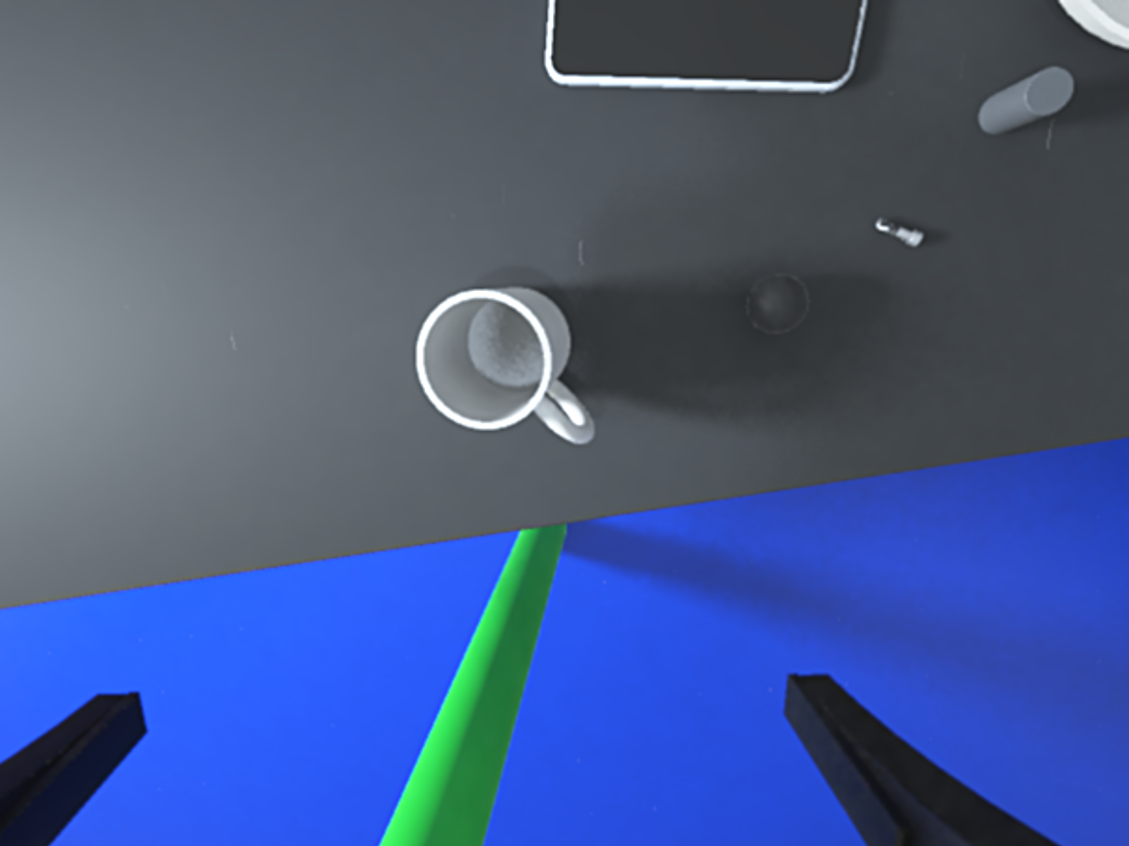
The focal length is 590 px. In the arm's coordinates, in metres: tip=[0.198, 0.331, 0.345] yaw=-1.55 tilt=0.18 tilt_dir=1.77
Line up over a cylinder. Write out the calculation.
Cylinder: at (1027, 101)
Going straight down, the gripper lands at: (592, 384)
Gap right in the picture ≈ 0.199 m
Gap up in the picture ≈ 0.141 m
Picture right, in the arm's axes = (cos(yaw), sin(yaw)) = (cos(-1.55), sin(-1.55)) = (0.021, -1.000)
Picture up, in the arm's axes = (-sin(yaw), cos(yaw)) = (1.000, 0.021)
Move = gap right × picture right + gap up × picture up = 0.199 × (0.021, -1.000) + 0.141 × (1.000, 0.021) = (0.145, -0.196) m
New position = tip + move = (0.198, 0.331) + (0.145, -0.196) = (0.343, 0.135) m
Length of the move = √(0.145² + (-0.196)²) = 0.244 m
Lined up before moving (within 0.02 m)? 0.244 ≥ 0.02, so no
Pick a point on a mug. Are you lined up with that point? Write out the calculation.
Mug: at (500, 362)
Going straight down, the gripper lands at: (592, 384)
Gap right in the picture ≈ -0.060 m
Gap up in the picture ≈ 0.014 m
Picture right, in the arm's axes = (cos(yaw), sin(yaw)) = (cos(-1.55), sin(-1.55)) = (0.021, -1.000)
Picture up, in the arm's axes = (-sin(yaw), cos(yaw)) = (1.000, 0.021)
Move = gap right × picture right + gap up × picture up = -0.060 × (0.021, -1.000) + 0.014 × (1.000, 0.021) = (0.013, 0.060) m
New position = tip + move = (0.198, 0.331) + (0.013, 0.060) = (0.211, 0.391) m
Length of the move = √(0.013² + 0.060²) = 0.061 m
Lined up (within 0.02 m)? 0.061 ≥ 0.02, so no
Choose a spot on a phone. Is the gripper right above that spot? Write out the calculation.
Phone: at (705, 43)
Going straight down, the gripper lands at: (592, 384)
Gap right in the picture ≈ 0.057 m
Gap up in the picture ≈ 0.184 m
Picture right, in the arm's axes = (cos(yaw), sin(yaw)) = (cos(-1.55), sin(-1.55)) = (0.021, -1.000)
Picture up, in the arm's axes = (-sin(yaw), cos(yaw)) = (1.000, 0.021)
Move = gap right × picture right + gap up × picture up = 0.057 × (0.021, -1.000) + 0.184 × (1.000, 0.021) = (0.185, -0.053) m
New position = tip + move = (0.198, 0.331) + (0.185, -0.053) = (0.383, 0.278) m
Length of the move = √(0.185² + (-0.053)²) = 0.192 m
Lined up (within 0.02 m)? 0.192 ≥ 0.02, so no
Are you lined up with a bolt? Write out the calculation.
Bolt: at (900, 231)
Going straight down, the gripper lands at: (592, 384)
Gap right in the picture ≈ 0.166 m
Gap up in the picture ≈ 0.088 m
Picture right, in the arm's axes = (cos(yaw), sin(yaw)) = (cos(-1.55), sin(-1.55)) = (0.021, -1.000)
Picture up, in the arm's axes = (-sin(yaw), cos(yaw)) = (1.000, 0.021)
Move = gap right × picture right + gap up × picture up = 0.166 × (0.021, -1.000) + 0.088 × (1.000, 0.021) = (0.091, -0.164) m
New position = tip + move = (0.198, 0.331) + (0.091, -0.164) = (0.289, 0.167) m
Length of the move = √(0.091² + (-0.164)²) = 0.188 m
Lined up (within 0.02 m)? 0.188 ≥ 0.02, so no
